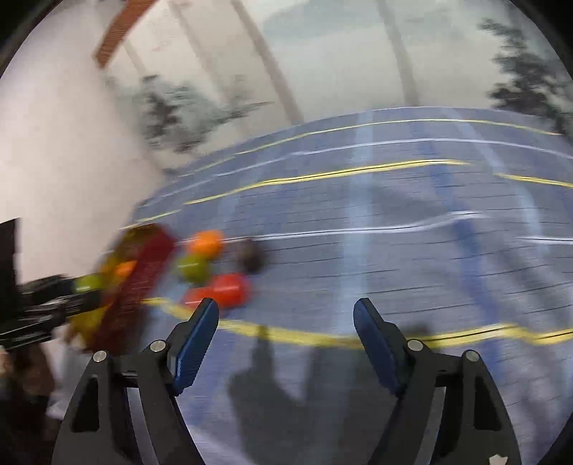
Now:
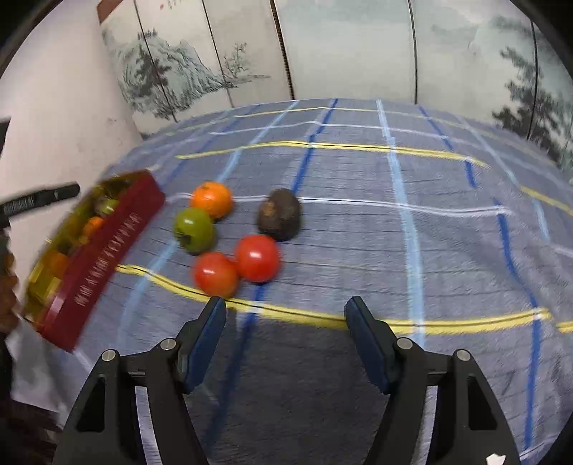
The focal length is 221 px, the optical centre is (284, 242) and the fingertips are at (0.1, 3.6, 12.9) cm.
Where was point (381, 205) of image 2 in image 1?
[340, 232]
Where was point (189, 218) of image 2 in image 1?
[188, 261]
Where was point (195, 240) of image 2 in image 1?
[193, 279]
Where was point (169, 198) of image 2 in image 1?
[176, 243]
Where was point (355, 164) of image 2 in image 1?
[326, 193]
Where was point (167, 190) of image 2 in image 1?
[177, 235]
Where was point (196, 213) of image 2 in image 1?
[193, 256]
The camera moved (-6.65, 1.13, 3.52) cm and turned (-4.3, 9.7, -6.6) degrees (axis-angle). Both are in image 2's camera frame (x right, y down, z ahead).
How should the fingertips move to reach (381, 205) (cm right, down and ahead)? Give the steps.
Match in image 1: (340, 232)
Lens distortion: too large to triangulate
Depth ≈ 17.9 cm
Right of the camera ≈ 8.5 cm
Down from the camera ≈ -3.3 cm
From the fingertips = (right, down, depth) - fingertips = (8.5, -3.3, 17.9) - (0.1, 3.6, 12.9) = (8.4, -6.9, 5.0) cm
Between the fingers? no
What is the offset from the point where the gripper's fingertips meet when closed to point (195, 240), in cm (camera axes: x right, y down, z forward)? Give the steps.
Match in image 1: (193, 279)
Lens distortion: too large to triangulate
Depth ≈ 16.4 cm
Right of the camera ≈ -7.0 cm
Down from the camera ≈ -0.2 cm
From the fingertips = (right, down, depth) - fingertips = (-7.0, -0.2, 16.4) - (0.1, 3.6, 12.9) = (-7.1, -3.8, 3.5) cm
Between the fingers? no
